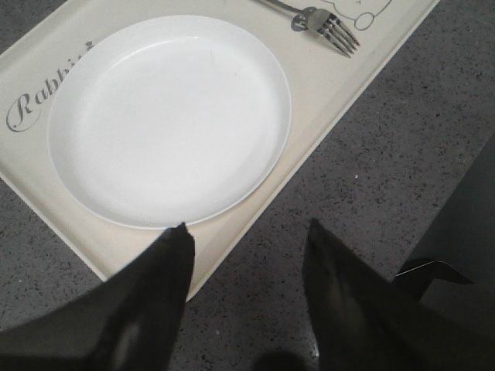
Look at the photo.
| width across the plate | 7 in |
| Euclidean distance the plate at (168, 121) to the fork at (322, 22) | 6 in |
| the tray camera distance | 12 in |
